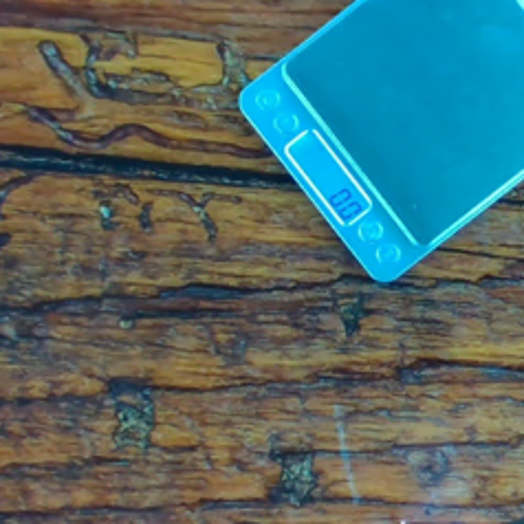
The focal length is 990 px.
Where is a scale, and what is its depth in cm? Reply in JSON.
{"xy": [432, 95], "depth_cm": 42.8}
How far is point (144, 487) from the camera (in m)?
0.440
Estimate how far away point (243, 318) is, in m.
0.440
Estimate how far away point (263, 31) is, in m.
0.438
